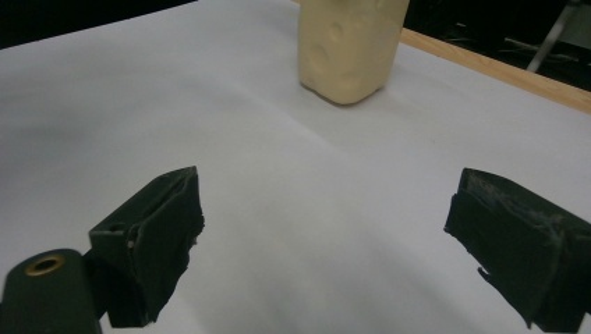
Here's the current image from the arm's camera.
From where this photo was taken, how far away is the surface at (x=477, y=141)? In centimeters, please. Tell me briefly. It's about 28.5 cm away.
From where this photo was taken, how far away is the surface at (x=133, y=317)? In centimeters, please. Tell me briefly. It's about 6.6 cm away.
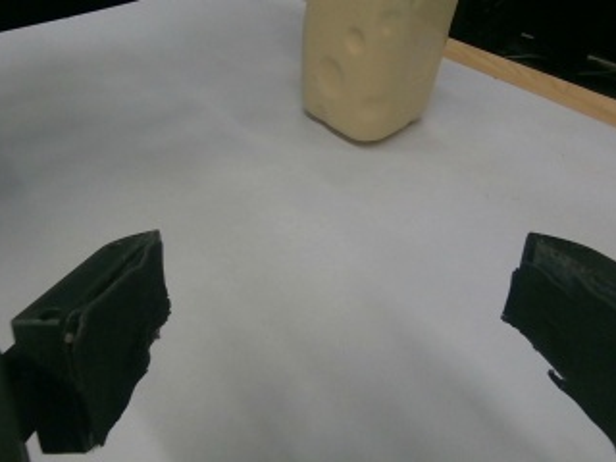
From where this photo was taken, how far away is the surface at (x=22, y=335)? In centimeters, please. Tell me briefly. It's about 5.9 cm away.
From where this photo was taken, how far away is the surface at (x=513, y=337)? In centimeters, please. Tell me briefly. It's about 21.3 cm away.
